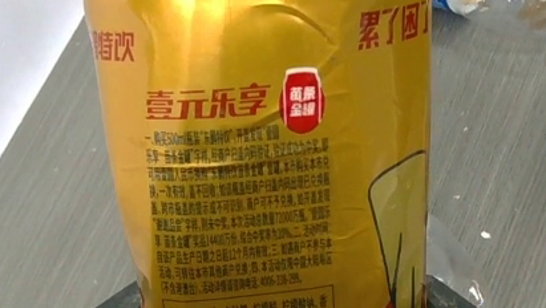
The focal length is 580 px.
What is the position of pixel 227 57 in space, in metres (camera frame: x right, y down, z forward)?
(-0.007, -0.014, 0.089)

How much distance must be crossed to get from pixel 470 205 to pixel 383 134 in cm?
24.4

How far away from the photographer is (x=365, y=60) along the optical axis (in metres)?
0.094

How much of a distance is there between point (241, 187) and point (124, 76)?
0.085 ft

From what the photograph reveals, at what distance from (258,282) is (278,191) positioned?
0.052 ft

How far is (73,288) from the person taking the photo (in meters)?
0.464

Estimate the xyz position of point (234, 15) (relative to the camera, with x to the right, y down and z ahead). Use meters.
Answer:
(-0.006, -0.020, 0.088)

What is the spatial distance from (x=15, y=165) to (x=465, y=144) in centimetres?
45.9

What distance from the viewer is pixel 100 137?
54.4 centimetres

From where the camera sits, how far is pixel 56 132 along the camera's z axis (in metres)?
0.585

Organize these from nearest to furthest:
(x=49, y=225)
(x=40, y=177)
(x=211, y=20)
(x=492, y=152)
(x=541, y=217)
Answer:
(x=211, y=20) → (x=541, y=217) → (x=492, y=152) → (x=49, y=225) → (x=40, y=177)

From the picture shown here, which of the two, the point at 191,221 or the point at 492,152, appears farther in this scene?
the point at 492,152

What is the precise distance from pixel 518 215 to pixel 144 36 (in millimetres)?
265

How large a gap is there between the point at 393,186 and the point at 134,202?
0.146ft

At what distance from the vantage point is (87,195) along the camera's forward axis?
51.2 cm

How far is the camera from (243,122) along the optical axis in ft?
0.297

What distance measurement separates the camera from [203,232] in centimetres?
9.4

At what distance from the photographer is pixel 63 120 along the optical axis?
1.933 ft

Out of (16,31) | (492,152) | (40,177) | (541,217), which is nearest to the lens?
(541,217)

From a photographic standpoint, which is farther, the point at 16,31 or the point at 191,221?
the point at 16,31

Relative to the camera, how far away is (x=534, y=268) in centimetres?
28.4

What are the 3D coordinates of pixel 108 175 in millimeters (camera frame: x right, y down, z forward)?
(-144, 20, 510)

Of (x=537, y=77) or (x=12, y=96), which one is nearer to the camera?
(x=537, y=77)
